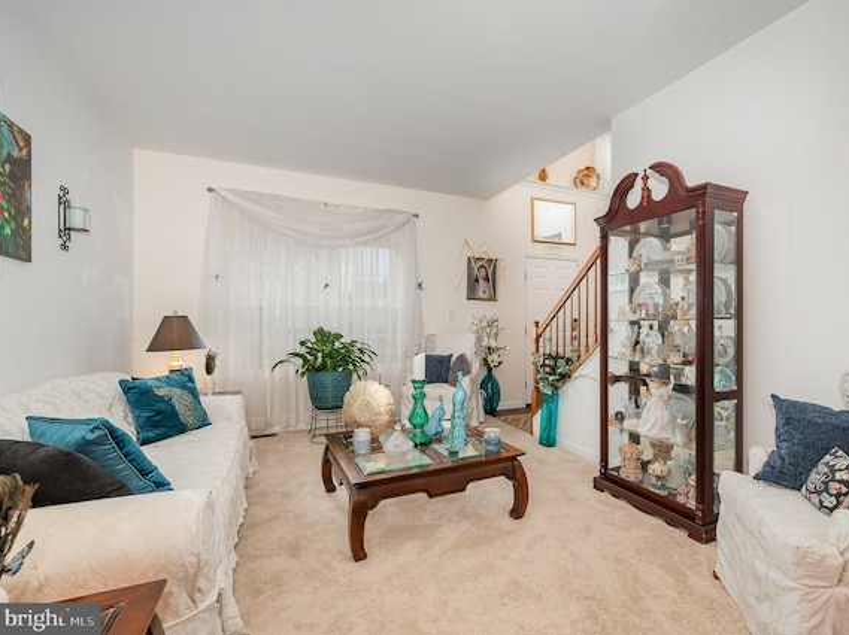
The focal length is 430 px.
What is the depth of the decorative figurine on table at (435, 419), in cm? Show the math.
Edge pixels: (442, 396), (430, 437)
True span ~ 27.0 cm
Span in pixels = sqrt((442 - 430)**2 + (437 - 396)**2) = 43 px
Depth = focal length * true span / span in pixels = 430 * 27.0 / 43 = 270.0 cm
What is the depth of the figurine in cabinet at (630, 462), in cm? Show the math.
Edge pixels: (630, 442), (631, 481)
True span ~ 24.6 cm
Span in pixels = sqrt((631 - 630)**2 + (481 - 442)**2) = 39 px
Depth = focal length * true span / span in pixels = 430 * 24.6 / 39 = 271.2 cm
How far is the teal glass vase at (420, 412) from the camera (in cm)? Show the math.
Edge pixels: (415, 379), (420, 445)
True span ~ 40.0 cm
Span in pixels = sqrt((420 - 415)**2 + (445 - 379)**2) = 66 px
Depth = focal length * true span / span in pixels = 430 * 40.0 / 66 = 260.6 cm
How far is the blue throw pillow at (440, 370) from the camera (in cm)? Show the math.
Edge pixels: (438, 354), (438, 383)
True span ~ 31.2 cm
Span in pixels = 383 - 354 = 29 px
Depth = focal length * true span / span in pixels = 430 * 31.2 / 29 = 462.6 cm
